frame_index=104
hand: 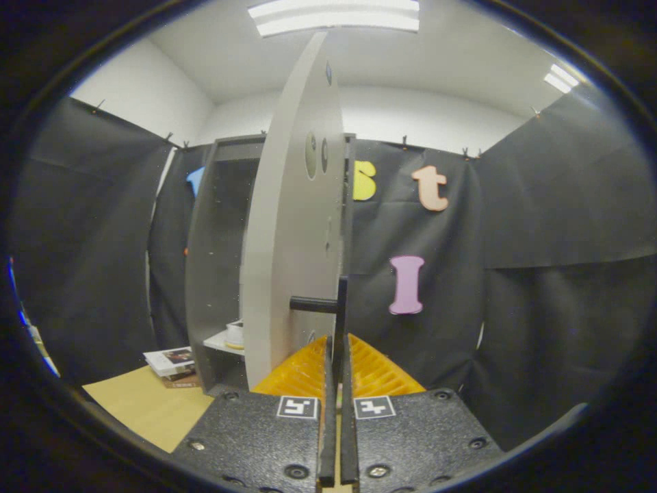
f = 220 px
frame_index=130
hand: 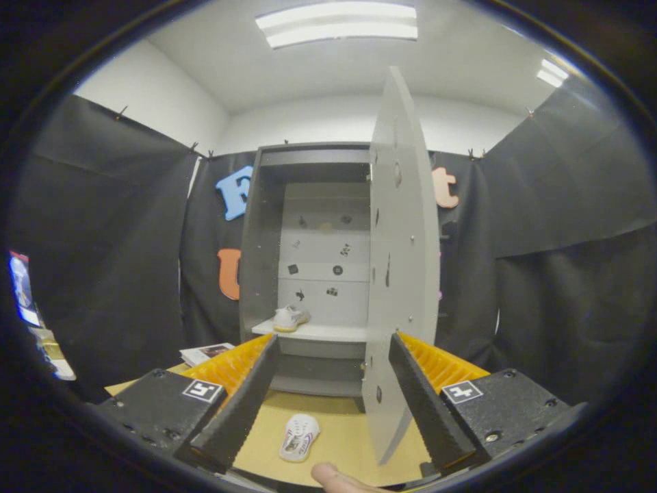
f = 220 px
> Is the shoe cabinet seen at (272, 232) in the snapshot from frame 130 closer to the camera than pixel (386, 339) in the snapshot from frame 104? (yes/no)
yes
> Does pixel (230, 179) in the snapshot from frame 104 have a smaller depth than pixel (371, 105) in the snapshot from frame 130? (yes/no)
yes
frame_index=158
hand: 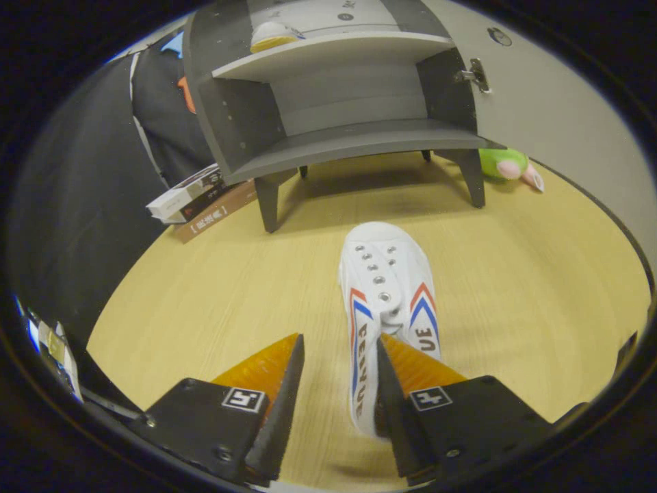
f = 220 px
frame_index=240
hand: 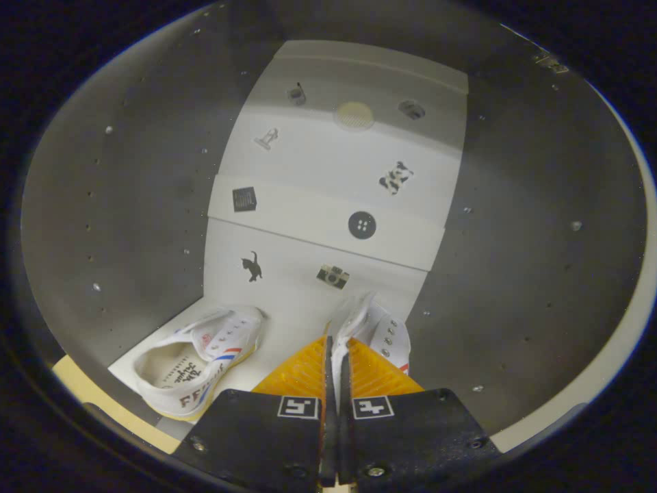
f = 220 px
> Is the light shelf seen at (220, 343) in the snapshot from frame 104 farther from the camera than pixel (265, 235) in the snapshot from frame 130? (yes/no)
no
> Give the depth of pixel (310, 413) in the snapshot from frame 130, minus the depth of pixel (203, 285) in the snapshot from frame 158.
209 mm
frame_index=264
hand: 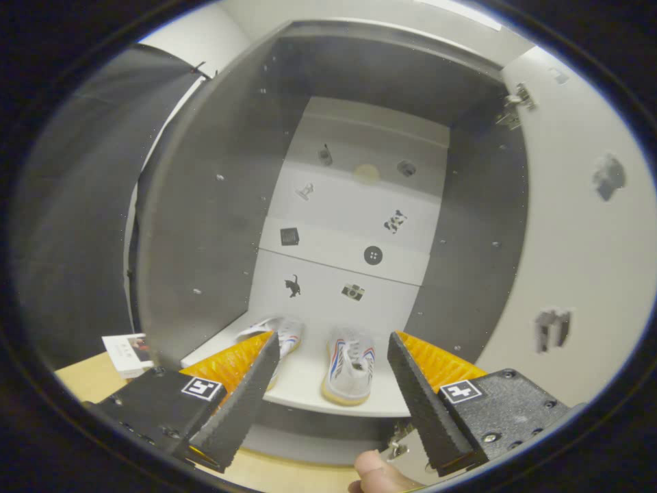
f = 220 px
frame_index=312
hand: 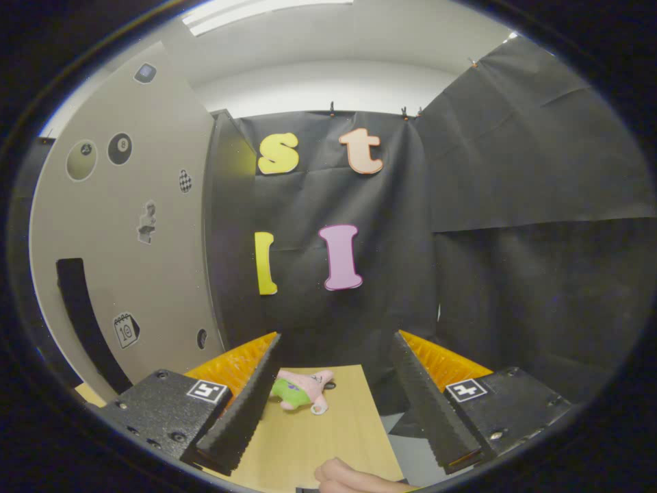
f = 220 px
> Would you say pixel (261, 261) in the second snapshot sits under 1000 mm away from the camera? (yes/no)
yes
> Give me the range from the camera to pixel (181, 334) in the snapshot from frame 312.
around 286 mm
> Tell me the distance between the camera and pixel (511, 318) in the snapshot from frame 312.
around 486 mm
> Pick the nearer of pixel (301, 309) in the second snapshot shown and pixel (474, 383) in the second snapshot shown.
pixel (474, 383) in the second snapshot shown
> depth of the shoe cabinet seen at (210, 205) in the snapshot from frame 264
around 244 mm
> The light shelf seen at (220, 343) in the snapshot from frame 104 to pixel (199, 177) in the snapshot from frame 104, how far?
around 1066 mm
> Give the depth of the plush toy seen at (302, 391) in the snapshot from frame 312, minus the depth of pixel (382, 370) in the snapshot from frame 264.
211 mm
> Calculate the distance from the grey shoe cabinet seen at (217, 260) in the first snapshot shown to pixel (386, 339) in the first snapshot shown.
around 834 mm
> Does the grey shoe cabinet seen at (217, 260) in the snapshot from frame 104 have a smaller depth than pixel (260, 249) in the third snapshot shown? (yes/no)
no
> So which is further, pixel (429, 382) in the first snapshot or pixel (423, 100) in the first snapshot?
pixel (423, 100) in the first snapshot
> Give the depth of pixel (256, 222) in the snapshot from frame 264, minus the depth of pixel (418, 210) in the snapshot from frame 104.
-597 mm
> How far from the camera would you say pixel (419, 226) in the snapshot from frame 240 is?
around 300 mm
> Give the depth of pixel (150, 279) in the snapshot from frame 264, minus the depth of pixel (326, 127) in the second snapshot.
-1626 mm
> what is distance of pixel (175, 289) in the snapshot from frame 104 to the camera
around 944 mm
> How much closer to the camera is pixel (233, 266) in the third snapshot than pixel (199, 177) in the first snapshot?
765 mm
